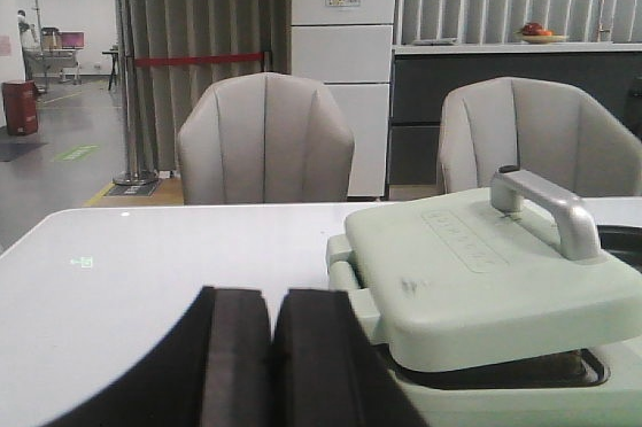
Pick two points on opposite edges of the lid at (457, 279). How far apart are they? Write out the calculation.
True size ≈ 15.3 cm
Endpoints: (373, 298), (598, 248)
Size in the image = √((598 - 373)² + (298 - 248)²) = 230 px
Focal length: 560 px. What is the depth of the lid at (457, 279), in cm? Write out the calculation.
Depth = focal length × true size / size in the image = 560 × 15.3 / 230 = 37.3 cm
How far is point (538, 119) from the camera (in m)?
1.385
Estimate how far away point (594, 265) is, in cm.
37.4
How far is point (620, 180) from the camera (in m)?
1.296
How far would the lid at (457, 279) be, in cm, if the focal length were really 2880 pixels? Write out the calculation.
Depth = focal length × true size / size in the image = 2880 × 15.3 / 230 = 191.6 cm
